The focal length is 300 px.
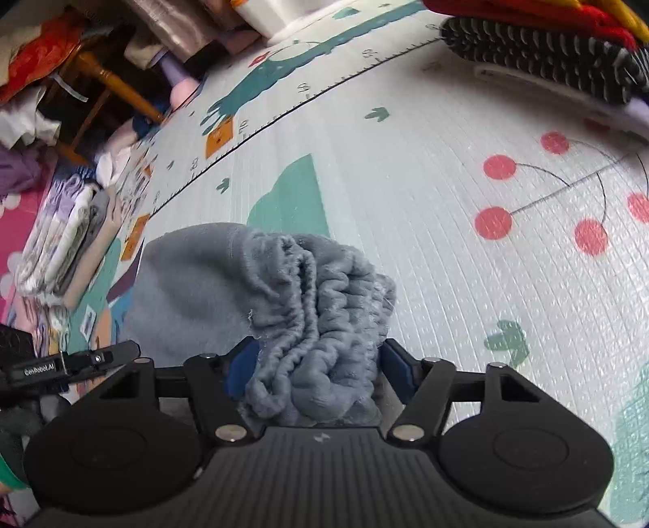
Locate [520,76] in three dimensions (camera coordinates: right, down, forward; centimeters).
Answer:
(16.1, -15.6, 16.1)

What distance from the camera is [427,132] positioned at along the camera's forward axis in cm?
21.1

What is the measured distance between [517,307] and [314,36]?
1.885 feet

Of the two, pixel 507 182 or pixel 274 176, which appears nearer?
pixel 507 182

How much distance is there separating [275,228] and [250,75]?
17.72 inches

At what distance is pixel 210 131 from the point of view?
455 millimetres

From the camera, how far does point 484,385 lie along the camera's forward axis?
71 millimetres

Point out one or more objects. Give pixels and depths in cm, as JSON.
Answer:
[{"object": "wooden chair leg", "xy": [109, 81], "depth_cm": 61.0}]

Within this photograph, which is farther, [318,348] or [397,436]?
[318,348]

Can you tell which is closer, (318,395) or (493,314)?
(318,395)

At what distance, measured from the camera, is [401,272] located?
177 millimetres

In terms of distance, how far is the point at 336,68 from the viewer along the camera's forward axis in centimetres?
33.5

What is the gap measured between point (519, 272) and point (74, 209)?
0.65 metres

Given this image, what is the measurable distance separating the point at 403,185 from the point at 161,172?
0.50 m

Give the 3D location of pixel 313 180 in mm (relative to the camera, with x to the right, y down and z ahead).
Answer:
(-5, -79, 253)

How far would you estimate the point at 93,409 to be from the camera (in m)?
0.05

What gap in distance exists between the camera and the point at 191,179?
40.0 cm

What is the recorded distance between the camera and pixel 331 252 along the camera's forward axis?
130mm
